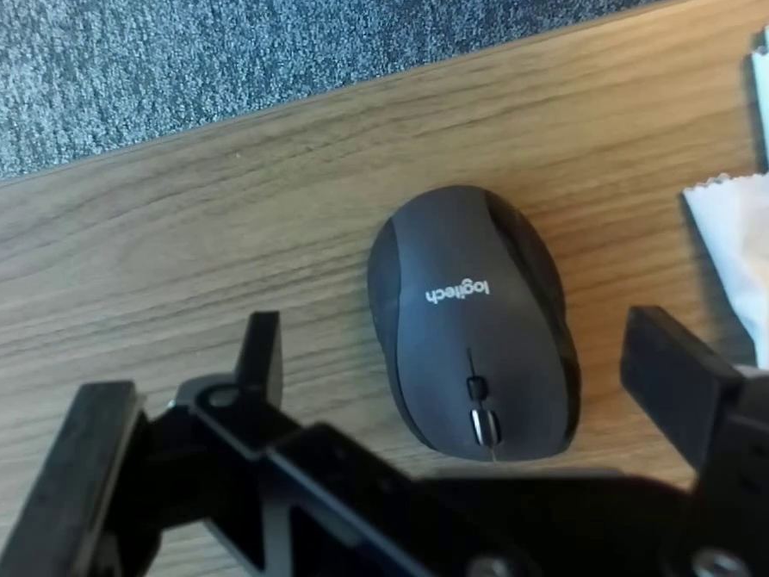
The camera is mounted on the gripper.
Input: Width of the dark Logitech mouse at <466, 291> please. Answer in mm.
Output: Looks like 61 millimetres.
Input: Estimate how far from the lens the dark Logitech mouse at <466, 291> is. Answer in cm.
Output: I'd estimate 20.3 centimetres.
